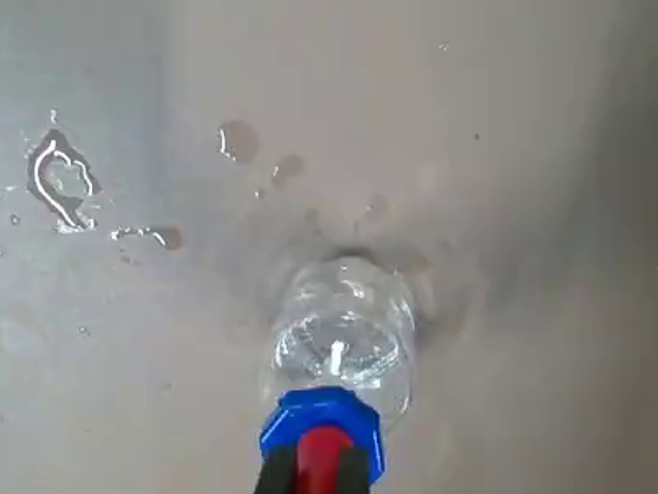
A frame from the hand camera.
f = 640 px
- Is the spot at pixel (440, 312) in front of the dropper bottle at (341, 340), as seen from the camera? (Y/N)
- N
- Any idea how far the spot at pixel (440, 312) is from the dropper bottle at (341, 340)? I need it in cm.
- 7.5 cm
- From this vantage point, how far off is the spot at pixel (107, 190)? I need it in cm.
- 27.7 cm
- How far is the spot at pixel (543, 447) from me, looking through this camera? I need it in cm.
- 28.7 cm
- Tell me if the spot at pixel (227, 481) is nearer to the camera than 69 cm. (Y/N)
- Y
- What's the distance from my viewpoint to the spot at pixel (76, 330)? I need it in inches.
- 11.7 in
